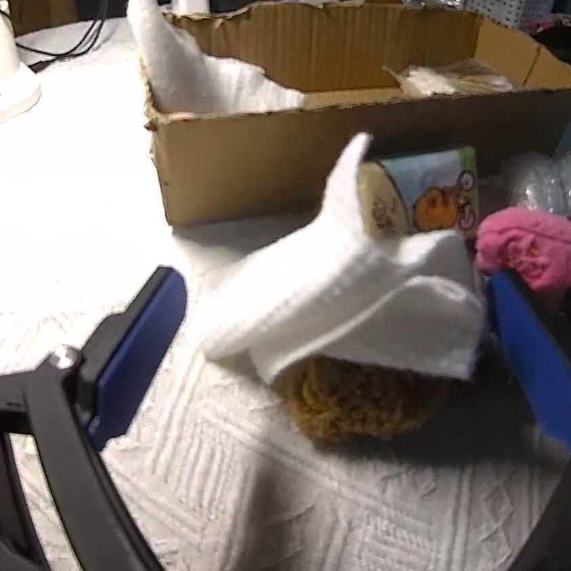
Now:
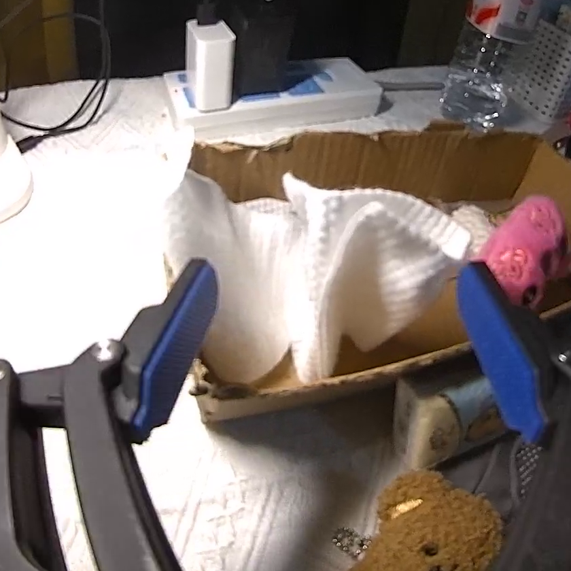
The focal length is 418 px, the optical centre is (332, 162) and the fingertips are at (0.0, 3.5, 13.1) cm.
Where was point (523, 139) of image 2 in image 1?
[464, 15]
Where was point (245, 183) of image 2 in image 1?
[214, 44]
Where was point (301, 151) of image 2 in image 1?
[258, 19]
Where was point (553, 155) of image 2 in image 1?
[495, 26]
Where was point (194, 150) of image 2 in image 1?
[171, 19]
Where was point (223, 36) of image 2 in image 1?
out of view
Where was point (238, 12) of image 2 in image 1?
out of view
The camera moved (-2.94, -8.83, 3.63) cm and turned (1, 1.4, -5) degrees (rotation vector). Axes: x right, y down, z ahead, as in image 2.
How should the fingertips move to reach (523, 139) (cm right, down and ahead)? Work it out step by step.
Same point in image 1: (464, 15)
Lens distortion: too large to triangulate
Depth by eye ≈ 28.4 cm
Right of the camera ≈ 14.0 cm
Down from the camera ≈ -1.7 cm
From the fingertips = (right, down, depth) - fingertips = (14.0, -1.7, 28.4) - (0.0, 3.5, 13.1) = (14.0, -5.2, 15.3) cm
Between the fingers? no
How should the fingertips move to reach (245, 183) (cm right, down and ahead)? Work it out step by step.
Same point in image 1: (214, 44)
Lens distortion: small
Corrected for the turn = (214, 44) rotated by (-1, -1.4, 5) degrees = (214, 41)
Disparity in y = 41 - 183 = -142 px
Pixels from centre = 41 - 162 = -121 px
Depth = (focal length × move down - pixels from centre × move ahead) / disparity = (418 × (-8.83) - (-121) × 3.63) / (-142) = (-3690.94 - (-439.23)) / (-142) = -3251.71 / (-142) = 22.9 cm
Right of the camera = (x - centre x) × depth / focal length = (245 - 332) × 22.9 / 418 = -4.8 cm
Down from the camera = (y - centre y) × depth / focal length = (183 - 162) × 22.9 / 418 = 1.2 cm
From the fingertips = (right, down, depth) - fingertips = (-4.8, 1.2, 22.9) - (0.0, 3.5, 13.1) = (-4.8, -2.3, 9.8) cm
Between the fingers? no
